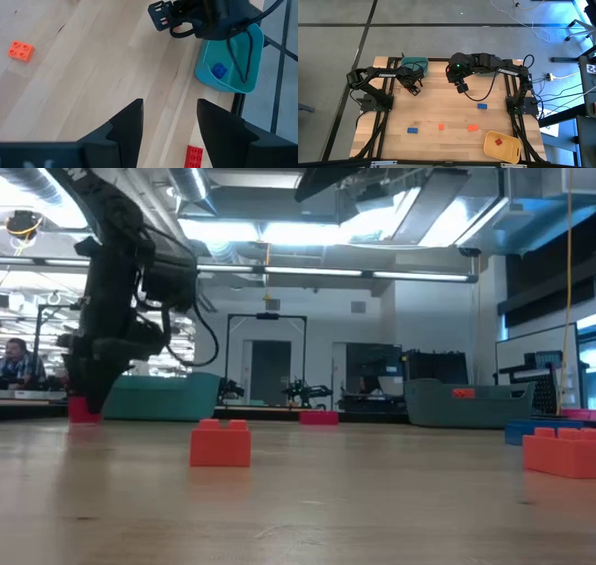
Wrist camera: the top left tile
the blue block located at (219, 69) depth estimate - 18.3 in
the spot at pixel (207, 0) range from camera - 9.9 in
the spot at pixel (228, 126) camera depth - 2.8 in
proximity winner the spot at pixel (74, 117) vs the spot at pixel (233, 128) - the spot at pixel (233, 128)
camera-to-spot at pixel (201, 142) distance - 17.2 in
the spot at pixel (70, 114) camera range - 13.9 in
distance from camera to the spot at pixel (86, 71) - 14.8 in
